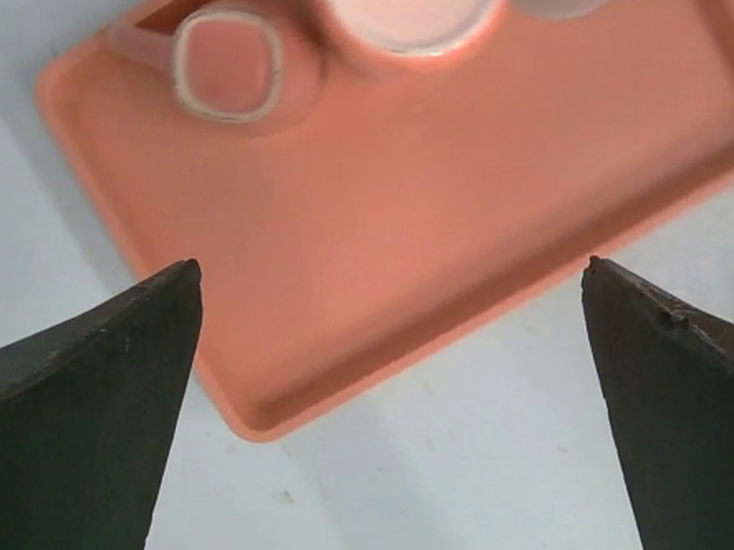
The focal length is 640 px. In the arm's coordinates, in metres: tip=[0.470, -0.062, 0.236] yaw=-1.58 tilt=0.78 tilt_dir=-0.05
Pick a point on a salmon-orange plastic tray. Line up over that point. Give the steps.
Salmon-orange plastic tray: at (358, 237)
Where the gripper would land: (377, 190)
Gap right in the picture: about -0.010 m
Gap up in the picture: about -0.026 m
Picture right, in the arm's axes = (cos(yaw), sin(yaw)) = (cos(-1.58), sin(-1.58)) = (-0.009, -1.000)
Picture up, in the arm's axes = (-sin(yaw), cos(yaw)) = (1.000, -0.009)
Move = gap right * picture right + gap up * picture up = -0.010 * (-0.009, -1.000) + (-0.026) * (1.000, -0.009) = (-0.026, 0.010) m
New position = tip + move = (0.470, -0.062) + (-0.026, 0.010) = (0.444, -0.052) m
Length of the move = sqrt((-0.026)^2 + 0.010^2) = 0.028 m
Already lined up (within 0.02 m)? 0.028 >= 0.02, so no
